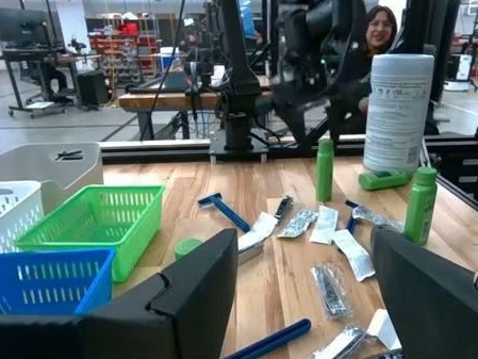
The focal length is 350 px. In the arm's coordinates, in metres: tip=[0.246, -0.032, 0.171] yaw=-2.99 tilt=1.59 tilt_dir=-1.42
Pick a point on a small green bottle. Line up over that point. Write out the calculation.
Small green bottle: at (423, 192)
Where the gripper would land: below the image
Offset right in the image ≈ 0.157 m
Offset up in the image ≈ 0.281 m
Image right, in the arm's axes = (cos(yaw), sin(yaw)) = (cos(-2.99), sin(-2.99)) = (-0.989, -0.151)
Image up, in the arm's axes = (-sin(yaw), cos(yaw)) = (0.151, -0.989)
Move = offset right · image right + offset up · image up = 0.157 · (-0.989, -0.151) + 0.281 · (0.151, -0.989) = (-0.113, -0.302) m
Goal = tip + move = (0.246, -0.032) + (-0.113, -0.302) = (0.133, -0.334) m
Distance to move = √((-0.113)² + (-0.302)²) = 0.322 m
Lined up already (within 0.02 m)? 0.322 ≥ 0.02, so no
